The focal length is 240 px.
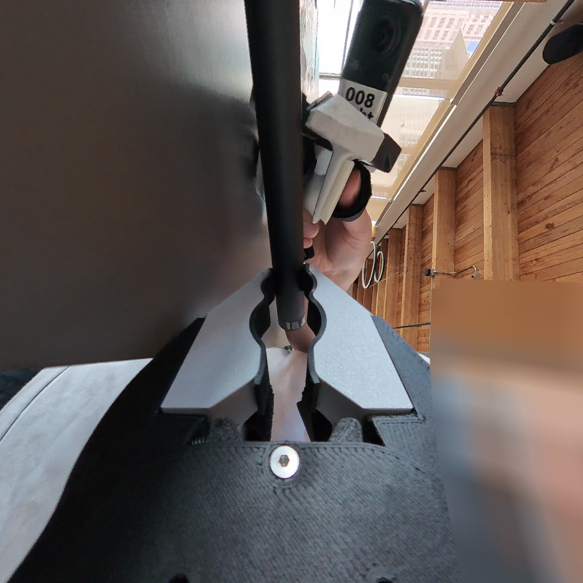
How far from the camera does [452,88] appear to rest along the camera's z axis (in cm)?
330.9

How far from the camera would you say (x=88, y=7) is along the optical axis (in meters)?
0.044

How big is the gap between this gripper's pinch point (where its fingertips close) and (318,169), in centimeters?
7.5

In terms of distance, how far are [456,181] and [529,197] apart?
1809 millimetres

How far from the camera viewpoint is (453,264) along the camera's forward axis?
408.1cm

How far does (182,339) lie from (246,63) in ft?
0.452

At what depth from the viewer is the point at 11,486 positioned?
0.109 metres

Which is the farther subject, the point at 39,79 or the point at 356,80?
the point at 356,80

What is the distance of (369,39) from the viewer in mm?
177

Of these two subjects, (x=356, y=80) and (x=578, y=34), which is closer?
(x=356, y=80)

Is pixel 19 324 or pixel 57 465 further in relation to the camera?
pixel 57 465

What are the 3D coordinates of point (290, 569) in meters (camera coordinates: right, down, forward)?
(0.000, 0.043, 0.038)

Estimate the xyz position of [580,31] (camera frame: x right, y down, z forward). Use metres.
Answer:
(2.602, -2.339, 2.203)

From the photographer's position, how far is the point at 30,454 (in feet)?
0.384

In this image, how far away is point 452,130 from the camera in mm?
3677

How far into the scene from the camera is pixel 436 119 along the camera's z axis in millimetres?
3743

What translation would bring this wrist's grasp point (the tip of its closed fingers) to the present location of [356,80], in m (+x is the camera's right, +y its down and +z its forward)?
(0.052, -0.154, 0.042)

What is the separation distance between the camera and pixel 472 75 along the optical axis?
296.9cm

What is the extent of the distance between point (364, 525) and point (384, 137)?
14.8cm

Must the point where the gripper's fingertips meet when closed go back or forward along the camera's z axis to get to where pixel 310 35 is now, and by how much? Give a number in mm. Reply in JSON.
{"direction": "forward", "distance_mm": 199}

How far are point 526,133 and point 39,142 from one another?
450.3 centimetres

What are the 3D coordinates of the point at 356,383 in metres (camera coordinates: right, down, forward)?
(0.019, 0.026, 0.070)

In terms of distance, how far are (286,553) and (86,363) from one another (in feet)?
0.172

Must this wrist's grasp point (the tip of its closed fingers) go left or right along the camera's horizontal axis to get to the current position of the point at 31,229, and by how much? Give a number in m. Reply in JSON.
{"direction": "left", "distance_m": 0.041}

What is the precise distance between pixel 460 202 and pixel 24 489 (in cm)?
526.3

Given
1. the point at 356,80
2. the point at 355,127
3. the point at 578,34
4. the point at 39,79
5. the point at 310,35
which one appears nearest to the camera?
the point at 39,79

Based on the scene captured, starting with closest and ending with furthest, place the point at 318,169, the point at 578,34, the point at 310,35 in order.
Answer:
the point at 318,169, the point at 310,35, the point at 578,34
